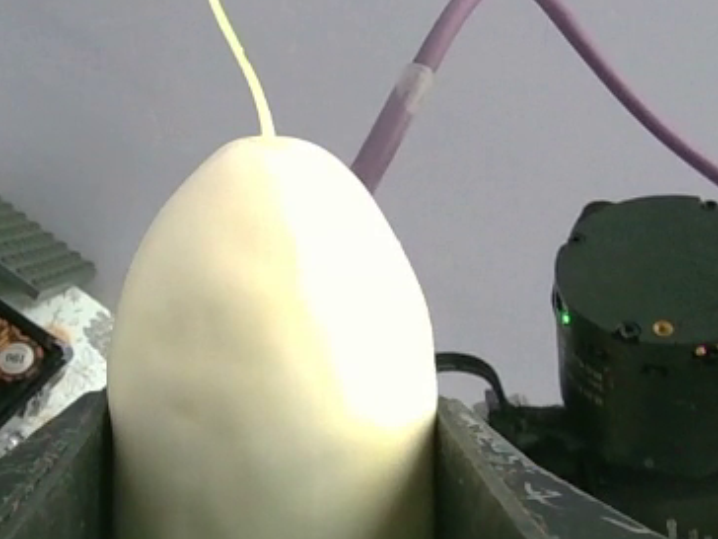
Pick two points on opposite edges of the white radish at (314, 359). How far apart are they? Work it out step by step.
Actual span ≈ 4.9 cm
Endpoints: (109, 359), (432, 359)
Apparent span = 432 − 109 = 323 px
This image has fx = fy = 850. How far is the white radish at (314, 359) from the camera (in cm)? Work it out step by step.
Depth = focal length × actual span / apparent span = 850 × 4.9 / 323 = 12.9 cm
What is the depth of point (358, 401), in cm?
11.7
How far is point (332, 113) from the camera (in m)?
0.670
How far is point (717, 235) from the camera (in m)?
0.212
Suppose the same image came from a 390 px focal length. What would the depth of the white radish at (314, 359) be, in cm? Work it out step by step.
Depth = focal length × actual span / apparent span = 390 × 4.9 / 323 = 5.9 cm
